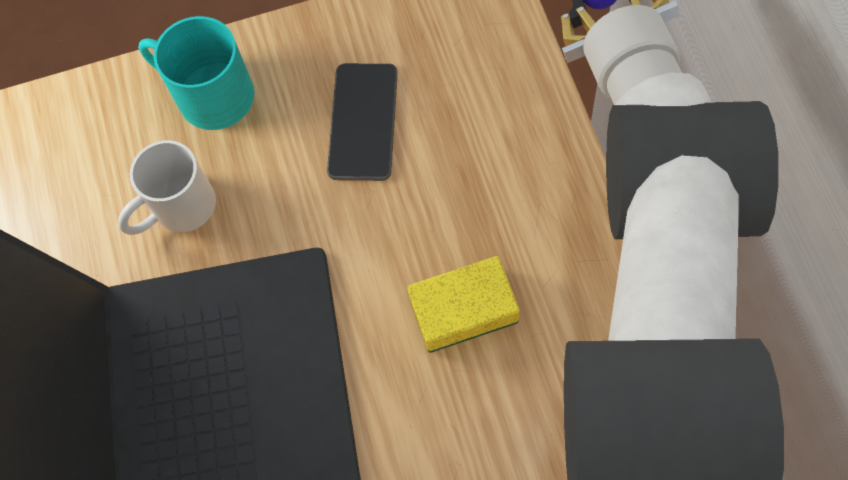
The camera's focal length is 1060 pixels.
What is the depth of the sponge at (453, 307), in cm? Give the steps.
Actual span ≈ 9.9 cm
Opposite edges: (417, 320), (510, 288)
Apparent span = √((510 - 417)² + (320 - 288)²) = 98 px
Depth = focal length · actual span / apparent span = 1060 · 9.9 / 98 = 107.1 cm
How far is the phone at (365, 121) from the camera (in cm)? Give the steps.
Actual span ≈ 7.0 cm
Opposite edges: (332, 119), (394, 123)
Apparent span = √((394 - 332)² + (123 - 119)²) = 62 px
Depth = focal length · actual span / apparent span = 1060 · 7.0 / 62 = 119.7 cm
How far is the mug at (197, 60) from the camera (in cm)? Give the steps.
Actual span ≈ 12.6 cm
Opposite edges: (173, 24), (238, 121)
Apparent span = √((238 - 173)² + (121 - 24)²) = 117 px
Depth = focal length · actual span / apparent span = 1060 · 12.6 / 117 = 114.2 cm
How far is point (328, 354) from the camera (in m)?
1.074
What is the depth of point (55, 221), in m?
1.164
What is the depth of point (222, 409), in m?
1.059
